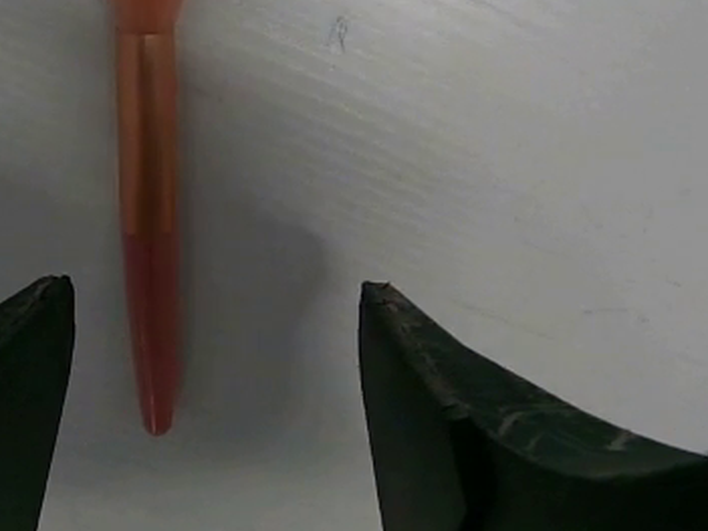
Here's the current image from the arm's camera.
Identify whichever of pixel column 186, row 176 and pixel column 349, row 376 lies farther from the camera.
Pixel column 349, row 376.

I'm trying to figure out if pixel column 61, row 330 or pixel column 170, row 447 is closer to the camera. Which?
Pixel column 61, row 330.

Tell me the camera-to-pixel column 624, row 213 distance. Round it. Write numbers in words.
Eighteen centimetres.

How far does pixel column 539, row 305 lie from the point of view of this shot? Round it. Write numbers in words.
Nineteen centimetres.

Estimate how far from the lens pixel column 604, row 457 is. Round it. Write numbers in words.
Seven centimetres.

